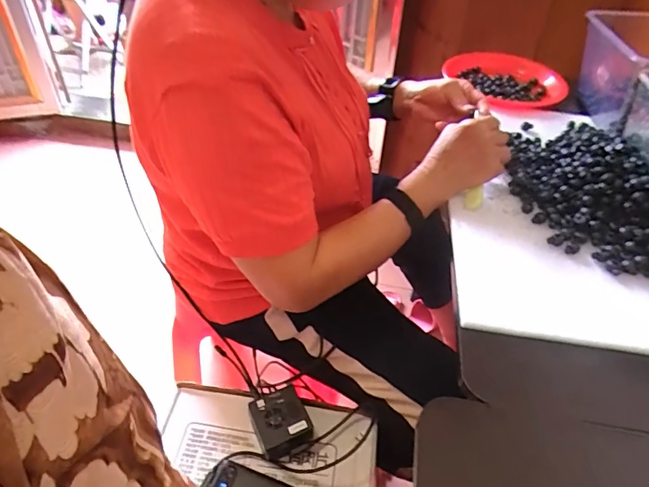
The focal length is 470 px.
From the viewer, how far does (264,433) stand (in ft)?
2.131

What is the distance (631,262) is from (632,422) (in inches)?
8.09

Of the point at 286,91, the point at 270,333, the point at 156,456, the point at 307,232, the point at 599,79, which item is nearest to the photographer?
the point at 156,456

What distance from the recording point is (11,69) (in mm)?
1751

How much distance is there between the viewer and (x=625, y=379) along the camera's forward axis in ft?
1.476

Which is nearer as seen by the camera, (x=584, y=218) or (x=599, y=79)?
(x=584, y=218)

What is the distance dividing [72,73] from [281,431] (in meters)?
2.380

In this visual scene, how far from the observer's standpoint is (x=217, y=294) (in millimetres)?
700

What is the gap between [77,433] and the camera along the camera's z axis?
0.228m

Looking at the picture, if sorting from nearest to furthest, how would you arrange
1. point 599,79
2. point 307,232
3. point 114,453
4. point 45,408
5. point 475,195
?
point 45,408
point 114,453
point 307,232
point 475,195
point 599,79

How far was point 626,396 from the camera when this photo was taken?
435 mm

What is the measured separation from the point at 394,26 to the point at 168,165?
4.570 feet

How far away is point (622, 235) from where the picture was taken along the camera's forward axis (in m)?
0.565

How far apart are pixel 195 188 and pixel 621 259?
499mm

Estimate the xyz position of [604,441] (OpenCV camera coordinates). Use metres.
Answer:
(0.240, 0.170, 0.401)

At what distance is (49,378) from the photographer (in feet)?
0.688

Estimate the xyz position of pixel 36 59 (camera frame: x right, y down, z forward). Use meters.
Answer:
(-1.089, -0.697, 1.769)

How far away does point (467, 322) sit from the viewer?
0.484 metres

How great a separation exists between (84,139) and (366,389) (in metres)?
1.795

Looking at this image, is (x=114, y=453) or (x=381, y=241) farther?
(x=381, y=241)

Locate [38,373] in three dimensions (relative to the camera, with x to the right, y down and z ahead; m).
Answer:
(-0.127, 0.058, 0.207)

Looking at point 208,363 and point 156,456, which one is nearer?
point 156,456

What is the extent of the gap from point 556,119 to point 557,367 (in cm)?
54.3
